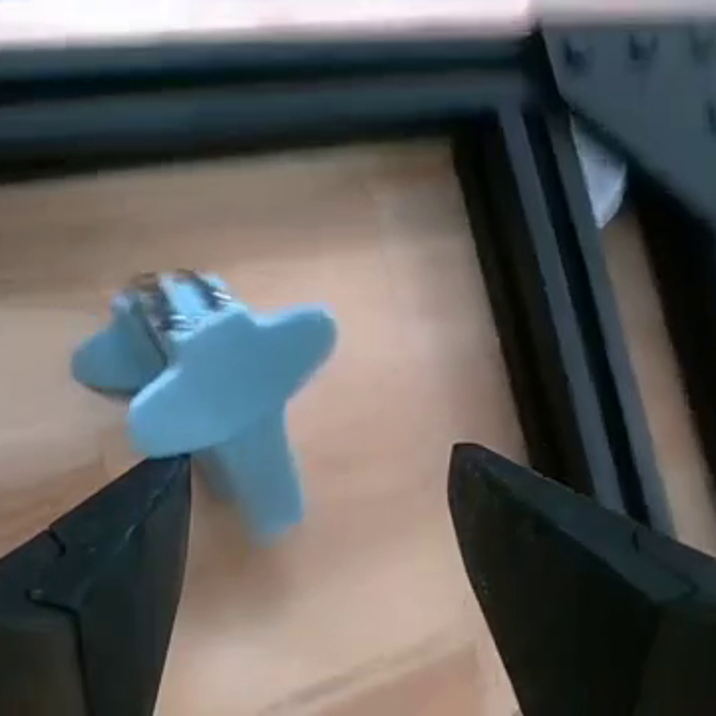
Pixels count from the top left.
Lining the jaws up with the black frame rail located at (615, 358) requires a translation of 2.7 inches right and 0.1 inches up.
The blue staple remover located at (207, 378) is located 1.0 inches from the end effector's fingertips.
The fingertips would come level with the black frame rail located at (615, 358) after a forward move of 1.7 inches.
